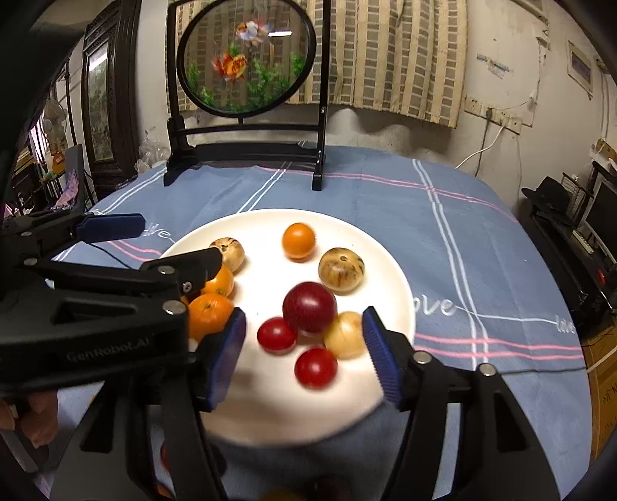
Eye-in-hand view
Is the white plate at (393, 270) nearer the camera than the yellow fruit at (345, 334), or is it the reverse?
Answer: The yellow fruit is closest.
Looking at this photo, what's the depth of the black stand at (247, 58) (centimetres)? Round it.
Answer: Approximately 34 centimetres.
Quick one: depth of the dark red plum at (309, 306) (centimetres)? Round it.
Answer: Roughly 16 centimetres from the viewpoint.
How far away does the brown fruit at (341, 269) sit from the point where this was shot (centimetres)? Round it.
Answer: 21 centimetres or so.
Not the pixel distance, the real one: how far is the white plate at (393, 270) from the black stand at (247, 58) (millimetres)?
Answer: Roughly 455 millimetres in a straight line.
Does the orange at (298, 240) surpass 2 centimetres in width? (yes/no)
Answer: yes
